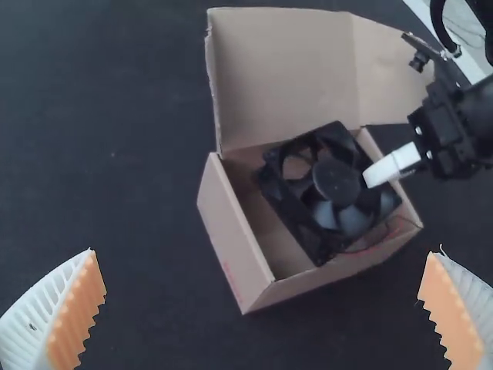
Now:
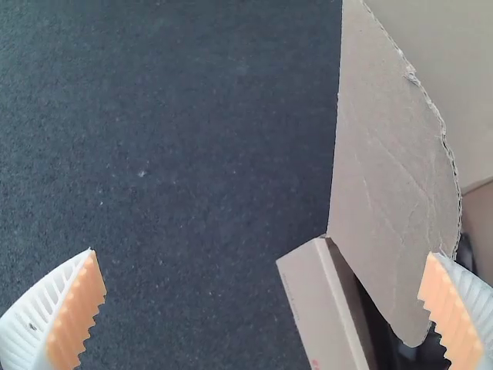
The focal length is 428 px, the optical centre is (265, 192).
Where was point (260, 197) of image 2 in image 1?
[186, 169]
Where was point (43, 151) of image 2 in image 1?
[47, 142]
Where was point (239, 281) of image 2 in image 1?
[173, 217]
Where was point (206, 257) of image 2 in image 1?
[152, 202]
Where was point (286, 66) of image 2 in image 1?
[204, 96]
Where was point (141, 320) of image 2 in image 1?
[108, 240]
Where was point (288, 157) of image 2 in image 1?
[204, 147]
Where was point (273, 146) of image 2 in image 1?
[195, 141]
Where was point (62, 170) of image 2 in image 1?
[60, 153]
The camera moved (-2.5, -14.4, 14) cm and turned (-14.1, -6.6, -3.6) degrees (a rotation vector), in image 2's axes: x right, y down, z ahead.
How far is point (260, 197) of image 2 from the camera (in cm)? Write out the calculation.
In image 1: (186, 169)
Lens distortion: small
Corrected for the turn = (186, 169) rotated by (14.1, 6.6, 3.6) degrees = (239, 57)
Disparity in y = 57 - 197 = -140 px
Pixels from centre = 57 - 192 = -135 px
Depth = (focal length * move down - pixels from centre * move ahead) / disparity = (428 * (-14.4) - (-135) * 14) / (-140) = (-6163.2 - (-1890)) / (-140) = -4273.2 / (-140) = 30.5 cm
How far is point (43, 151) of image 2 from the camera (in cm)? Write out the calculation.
In image 1: (47, 142)
Lens distortion: too large to triangulate
Estimated depth ≈ 27.6 cm
